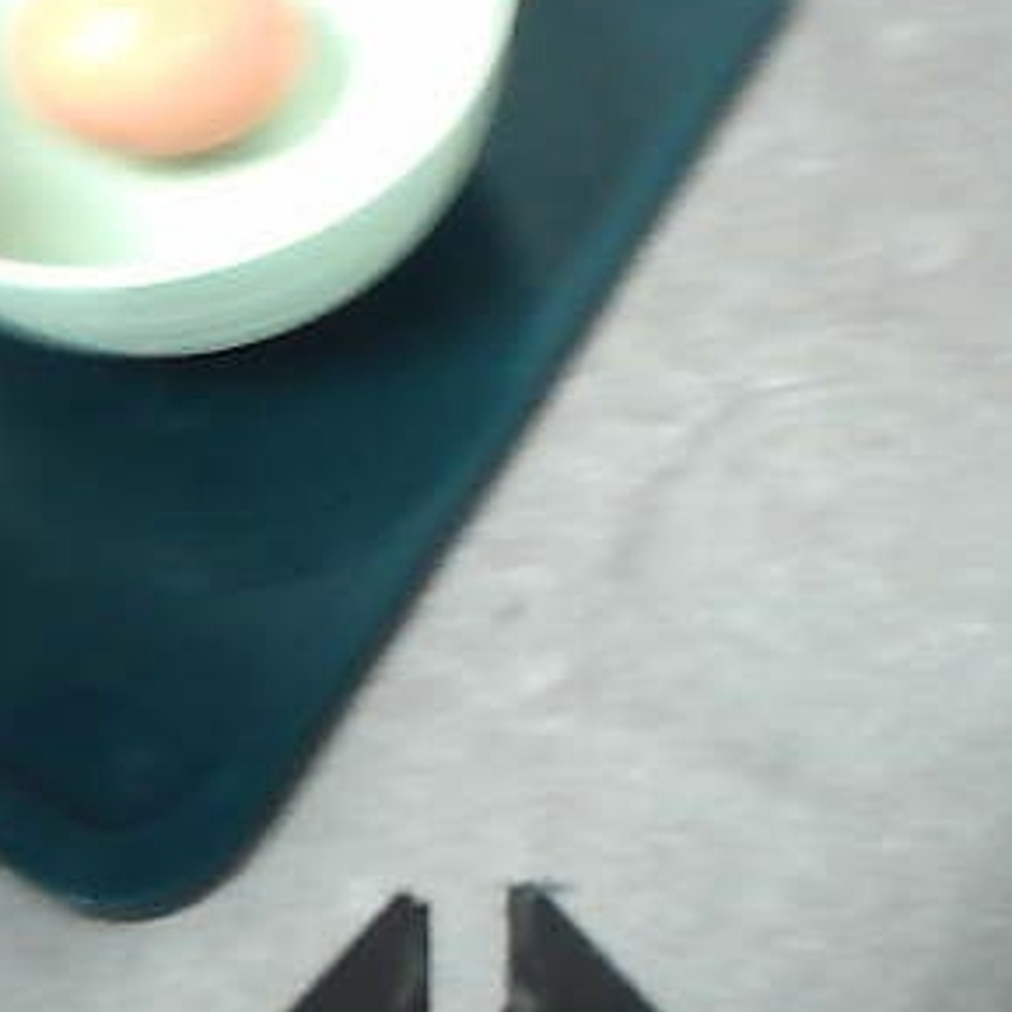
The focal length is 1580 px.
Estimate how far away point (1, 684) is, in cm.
29.3
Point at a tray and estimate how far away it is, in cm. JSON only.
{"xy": [64, 593], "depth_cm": 30.1}
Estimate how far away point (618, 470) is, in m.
0.31
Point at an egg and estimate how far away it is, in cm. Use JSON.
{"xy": [159, 50], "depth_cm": 30.3}
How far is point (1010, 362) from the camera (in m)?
0.31
